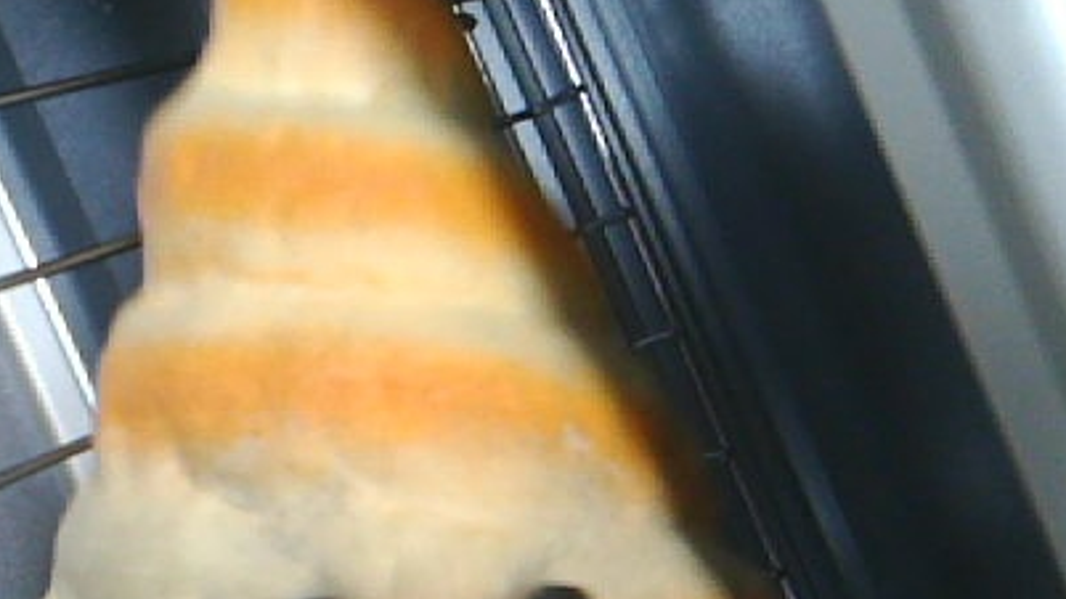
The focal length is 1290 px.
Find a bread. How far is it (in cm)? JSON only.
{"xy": [372, 396], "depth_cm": 12.5}
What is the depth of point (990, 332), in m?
0.102
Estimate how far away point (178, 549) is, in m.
0.129
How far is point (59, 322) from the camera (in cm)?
21.0
